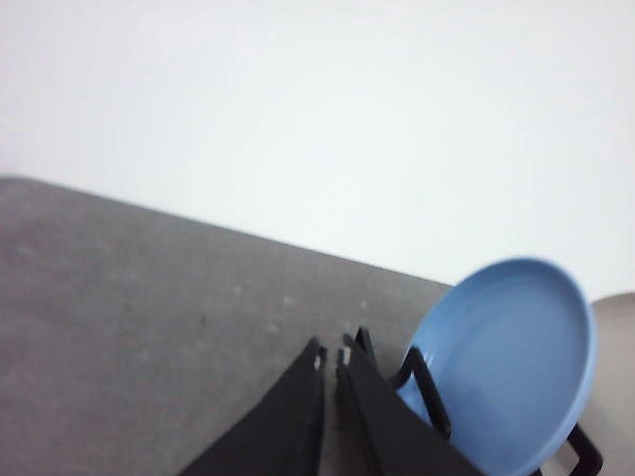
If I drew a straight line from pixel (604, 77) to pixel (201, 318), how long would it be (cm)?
66.5
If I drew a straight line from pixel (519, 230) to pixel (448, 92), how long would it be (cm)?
26.6
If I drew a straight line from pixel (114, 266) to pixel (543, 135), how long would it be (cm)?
64.1
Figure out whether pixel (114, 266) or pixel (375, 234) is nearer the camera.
pixel (114, 266)
